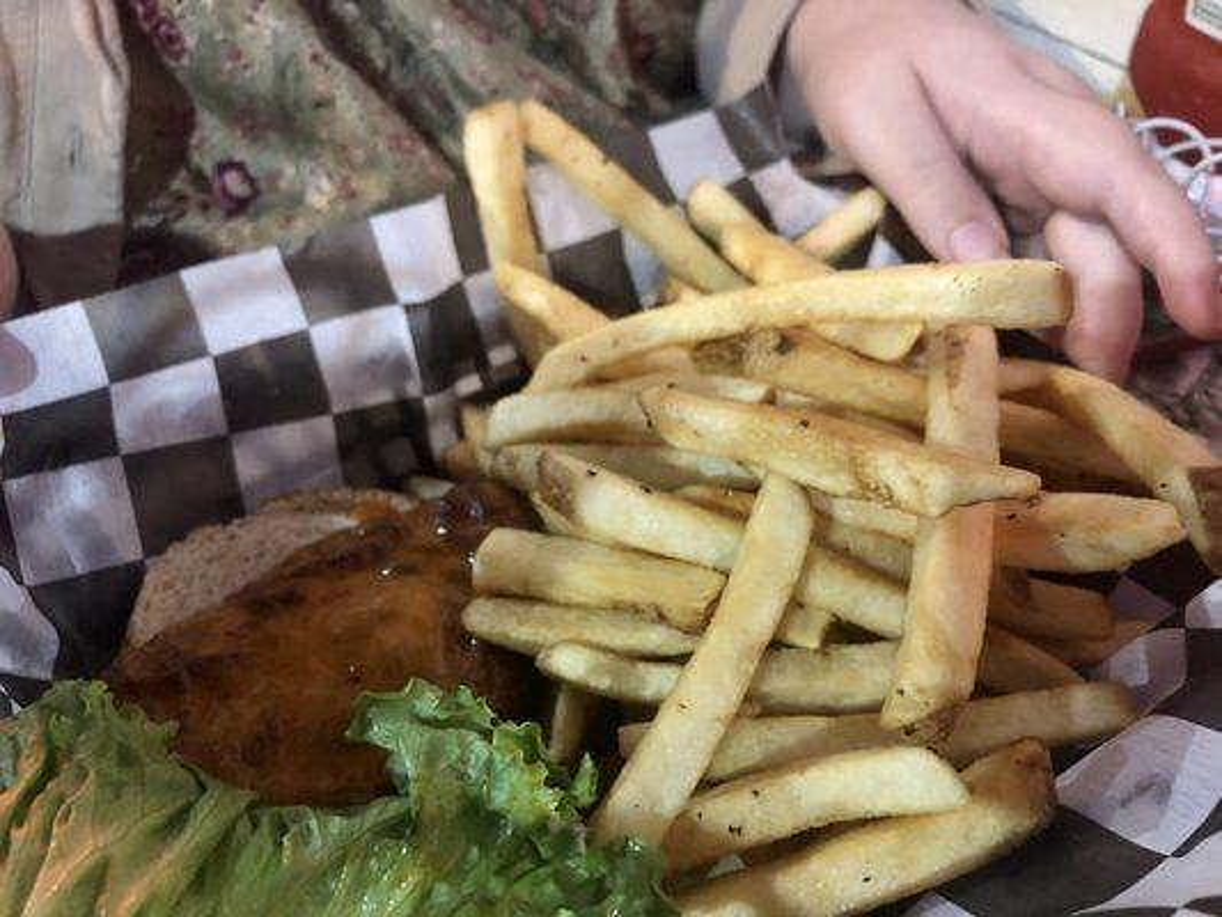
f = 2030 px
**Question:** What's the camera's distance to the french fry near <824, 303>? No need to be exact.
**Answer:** Around 388 mm.

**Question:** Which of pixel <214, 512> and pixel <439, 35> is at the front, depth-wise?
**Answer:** Pixel <214, 512>.

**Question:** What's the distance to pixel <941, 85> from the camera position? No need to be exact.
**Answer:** Around 476 mm.

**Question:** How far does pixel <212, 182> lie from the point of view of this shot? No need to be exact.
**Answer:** Around 503 mm.

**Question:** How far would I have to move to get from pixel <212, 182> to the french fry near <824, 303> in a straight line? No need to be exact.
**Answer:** Around 185 mm.

